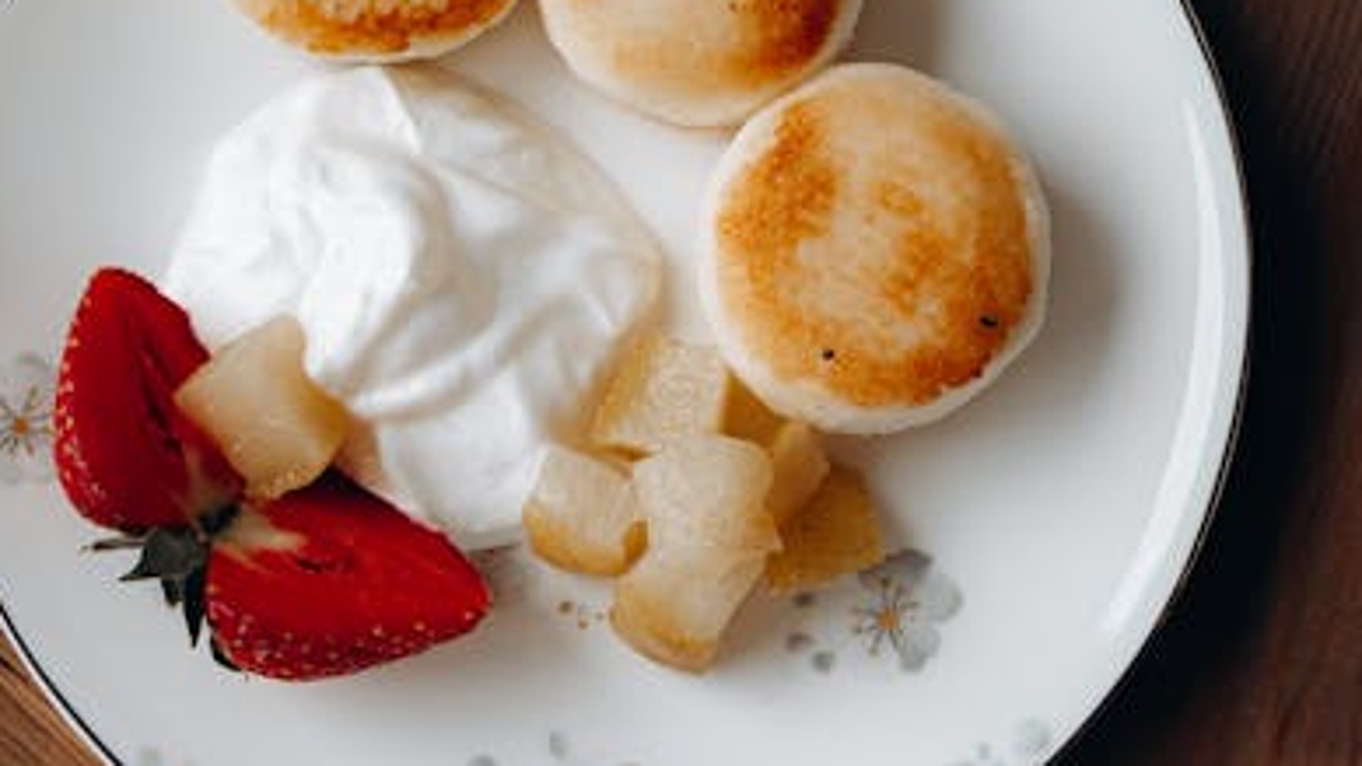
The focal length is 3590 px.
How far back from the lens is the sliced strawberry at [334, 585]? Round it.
56 cm
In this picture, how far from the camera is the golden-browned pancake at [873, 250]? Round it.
56 cm
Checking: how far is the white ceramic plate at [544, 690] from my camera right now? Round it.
57 cm
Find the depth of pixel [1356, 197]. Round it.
58 cm
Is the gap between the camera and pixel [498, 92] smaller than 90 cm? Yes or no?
Yes
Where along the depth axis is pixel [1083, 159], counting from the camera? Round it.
58 cm
